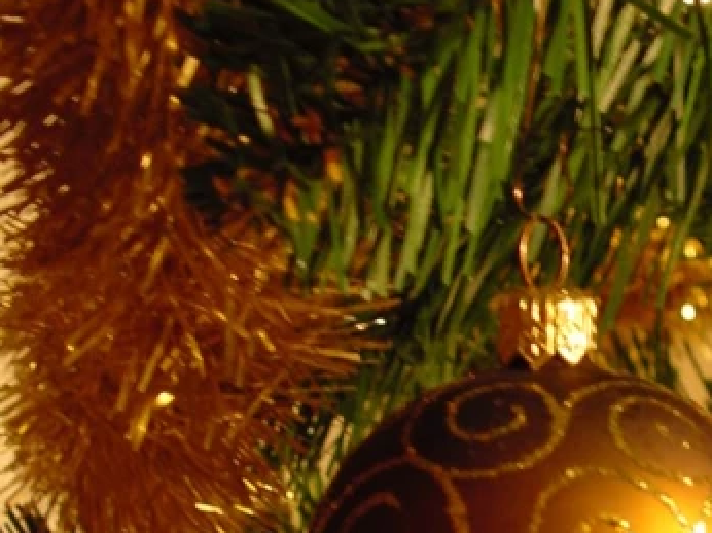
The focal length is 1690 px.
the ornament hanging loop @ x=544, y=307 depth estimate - 252 millimeters
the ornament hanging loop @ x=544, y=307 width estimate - 14 millimeters
